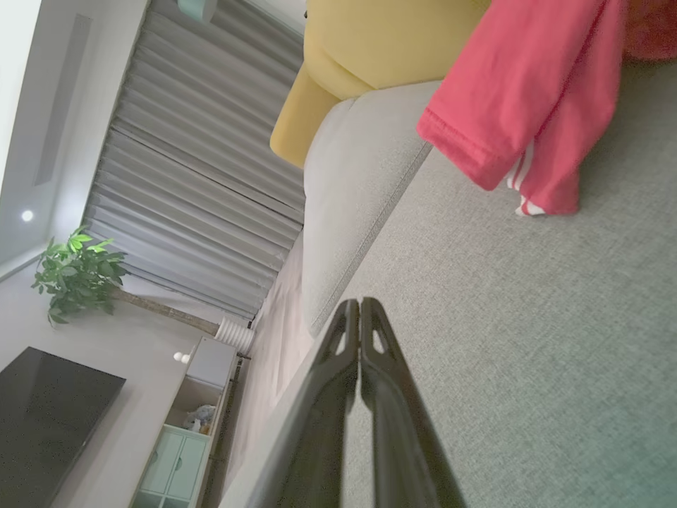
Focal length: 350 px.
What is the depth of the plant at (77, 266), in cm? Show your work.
True span: about 64.9 cm
Endpoints: (71, 235), (85, 308)
Span in the image = sqrt((85 - 71)^2 + (308 - 235)^2) = 74 px
Distance = focal length * true span / span in the image = 350 * 64.9 / 74 = 307.0 cm
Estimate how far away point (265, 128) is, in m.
3.366
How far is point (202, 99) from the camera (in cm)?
319.0
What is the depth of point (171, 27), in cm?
292.7
